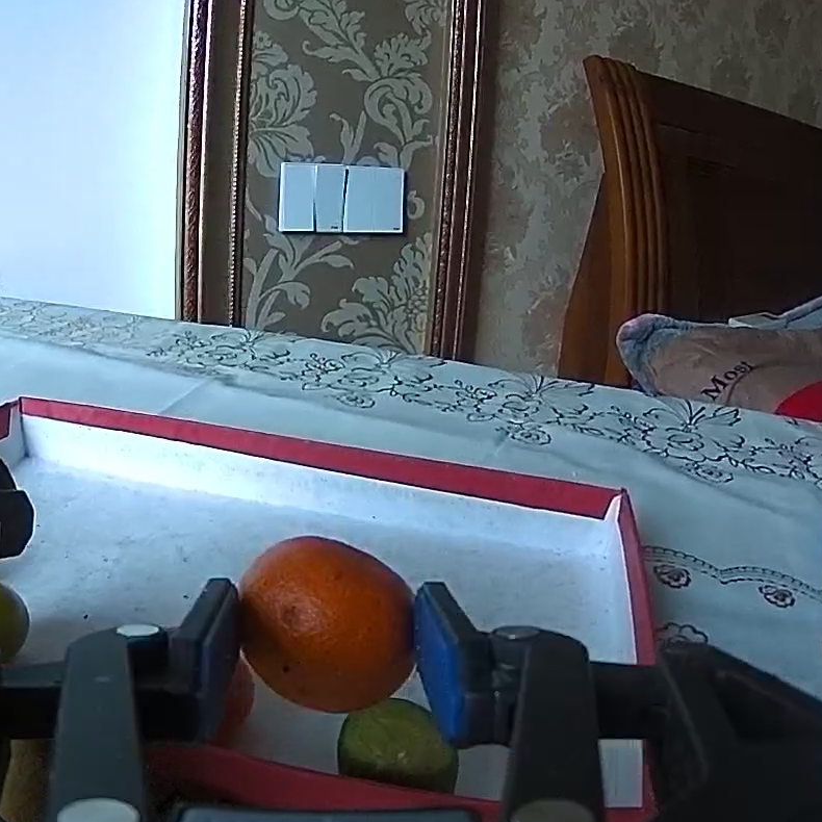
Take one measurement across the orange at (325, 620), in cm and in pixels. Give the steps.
Physical size ≈ 3.2 cm
Endpoints: (323, 537), (329, 712)
Apparent size = √((329 - 323)² + (712 - 537)²) = 175 px
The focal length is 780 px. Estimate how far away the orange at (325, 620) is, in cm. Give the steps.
Distance from the camera = focal length · physical size / apparent size = 780 · 3.2 / 175 = 14.3 cm
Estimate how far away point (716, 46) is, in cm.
119.6
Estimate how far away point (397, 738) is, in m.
0.192
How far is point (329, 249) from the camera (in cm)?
100.2
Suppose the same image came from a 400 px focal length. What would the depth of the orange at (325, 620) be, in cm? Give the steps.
Distance from the camera = focal length · physical size / apparent size = 400 · 3.2 / 175 = 7.3 cm
